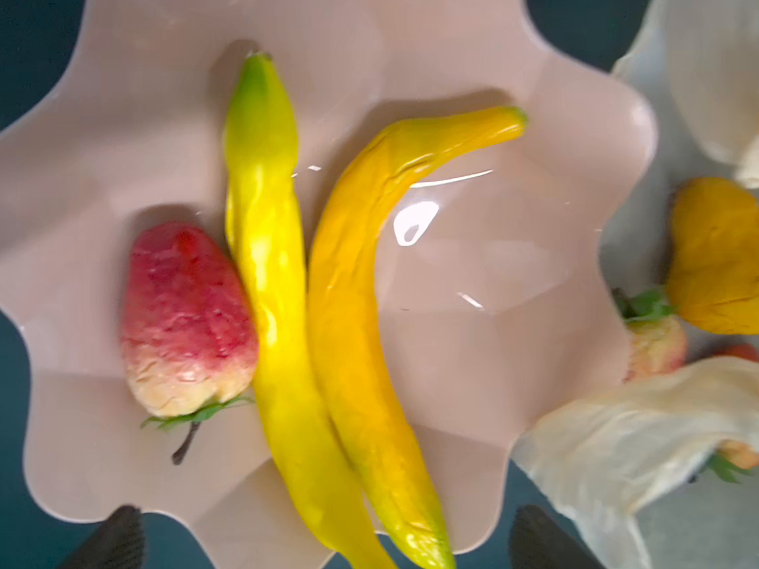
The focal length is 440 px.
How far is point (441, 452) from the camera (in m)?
0.220
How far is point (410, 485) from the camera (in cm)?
19.0
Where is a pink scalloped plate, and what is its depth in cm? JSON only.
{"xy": [383, 8], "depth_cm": 15.8}
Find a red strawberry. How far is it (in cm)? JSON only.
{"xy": [189, 338], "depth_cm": 15.8}
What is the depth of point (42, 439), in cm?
15.5
